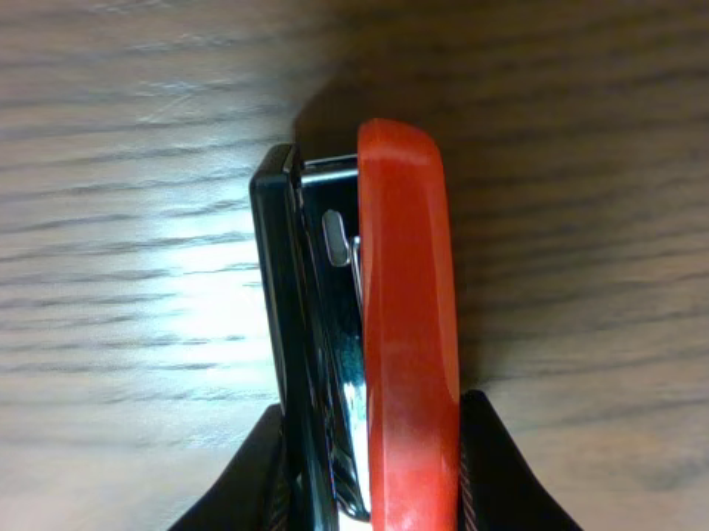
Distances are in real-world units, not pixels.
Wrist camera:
Please determine how far apart the spot at pixel (115,254) and the spot at pixel (30,43) are. Use a full sentence.
=> As the crow flies, the spot at pixel (115,254) to the spot at pixel (30,43) is 37 mm.
does the spot at pixel (659,145) exceed 160 mm in distance from the camera
(yes/no)
=> no
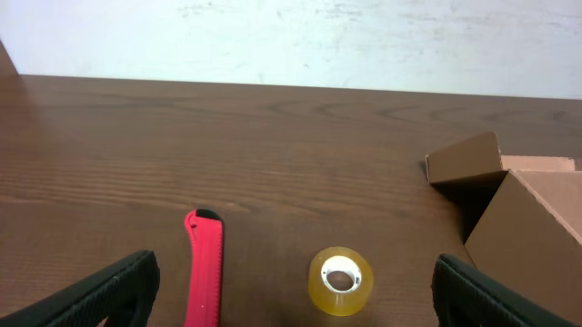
Please determine how far apart the spot at pixel (275,113) and the spot at pixel (551,82) are. Use a full sentence.
=> As the crow flies, the spot at pixel (275,113) to the spot at pixel (551,82) is 555 mm.
does the spot at pixel (523,73) exceed 300 mm in distance from the camera
(yes/no)
=> yes
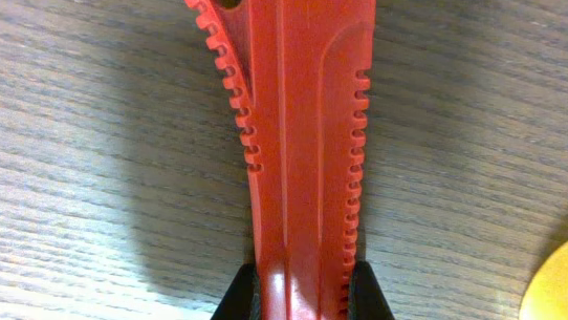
Please determine how far apart the spot at pixel (288,277) and the spot at pixel (465,291) are. Use a full sentence.
=> As the crow flies, the spot at pixel (288,277) to the spot at pixel (465,291) is 59 mm.
does the spot at pixel (387,32) exceed 150 mm in distance from the camera
(yes/no)
=> no
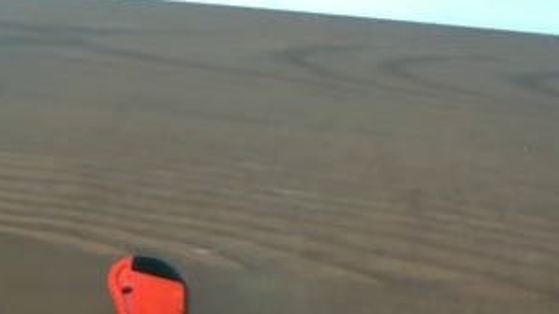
Please determine how far apart the spot at pixel (436,193) and the spot at pixel (528,173) are. Use a full sentence.
=> As the crow flies, the spot at pixel (436,193) to the spot at pixel (528,173) is 72 mm.
does the spot at pixel (528,173) exceed 240 mm in distance from the camera
(yes/no)
=> yes
